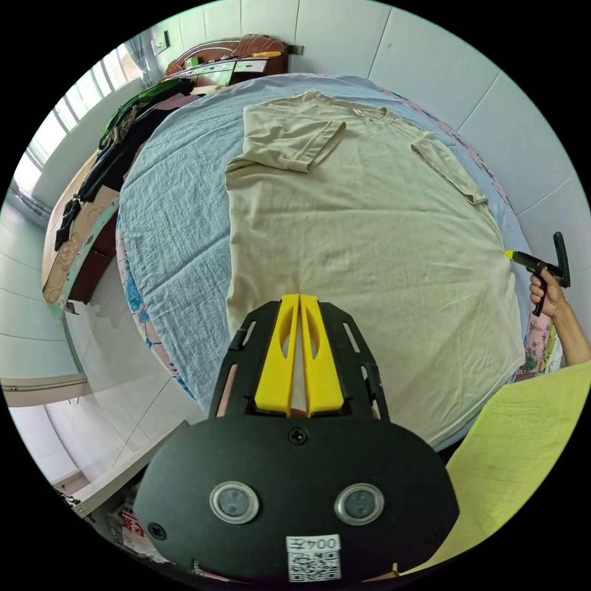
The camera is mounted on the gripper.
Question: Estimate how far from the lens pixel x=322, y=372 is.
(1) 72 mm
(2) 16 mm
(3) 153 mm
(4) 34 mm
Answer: (1) 72 mm

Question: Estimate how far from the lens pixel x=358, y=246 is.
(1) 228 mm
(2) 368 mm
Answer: (1) 228 mm

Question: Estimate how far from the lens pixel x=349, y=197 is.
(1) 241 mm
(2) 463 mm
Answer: (1) 241 mm

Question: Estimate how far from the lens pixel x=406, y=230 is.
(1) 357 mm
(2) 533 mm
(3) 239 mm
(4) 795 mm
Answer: (3) 239 mm

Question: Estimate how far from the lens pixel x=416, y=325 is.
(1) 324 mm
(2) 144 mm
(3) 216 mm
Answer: (3) 216 mm

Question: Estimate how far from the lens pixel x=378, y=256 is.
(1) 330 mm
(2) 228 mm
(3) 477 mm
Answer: (2) 228 mm

